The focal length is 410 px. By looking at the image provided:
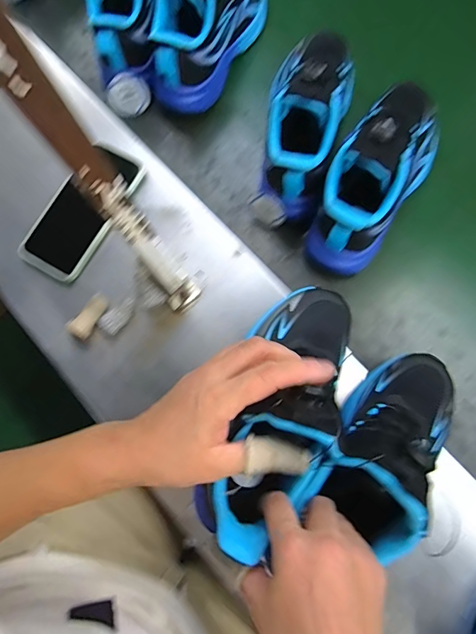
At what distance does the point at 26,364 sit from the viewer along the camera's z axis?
1350 mm

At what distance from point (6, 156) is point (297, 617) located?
564mm

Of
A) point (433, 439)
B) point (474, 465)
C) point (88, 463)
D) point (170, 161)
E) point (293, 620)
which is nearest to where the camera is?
point (293, 620)

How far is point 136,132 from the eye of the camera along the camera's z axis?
54.3 centimetres

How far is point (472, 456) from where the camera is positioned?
40.7 cm

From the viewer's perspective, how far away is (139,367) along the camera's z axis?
1.422 feet

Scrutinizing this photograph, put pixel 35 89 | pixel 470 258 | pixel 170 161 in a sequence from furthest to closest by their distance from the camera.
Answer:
pixel 170 161, pixel 470 258, pixel 35 89

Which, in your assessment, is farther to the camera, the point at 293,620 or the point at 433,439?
the point at 433,439

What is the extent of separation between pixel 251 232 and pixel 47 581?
391 mm

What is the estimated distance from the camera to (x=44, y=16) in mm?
578

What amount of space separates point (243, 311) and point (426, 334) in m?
0.199

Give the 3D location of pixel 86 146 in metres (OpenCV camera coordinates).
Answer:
(-0.077, -0.086, 0.208)

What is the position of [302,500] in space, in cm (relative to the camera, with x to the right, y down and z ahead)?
(4.7, 13.4, 29.9)

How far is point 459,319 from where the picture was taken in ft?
1.446

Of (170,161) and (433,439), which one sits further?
(170,161)

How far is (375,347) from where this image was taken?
0.443 meters

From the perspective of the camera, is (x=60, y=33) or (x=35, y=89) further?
(x=60, y=33)

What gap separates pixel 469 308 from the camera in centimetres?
44.2

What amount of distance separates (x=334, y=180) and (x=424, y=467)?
263mm

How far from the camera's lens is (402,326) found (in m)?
0.446

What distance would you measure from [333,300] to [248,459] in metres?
0.177

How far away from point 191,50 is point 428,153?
0.283 metres

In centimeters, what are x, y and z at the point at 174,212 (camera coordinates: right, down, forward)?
(-7.3, -12.1, 47.2)
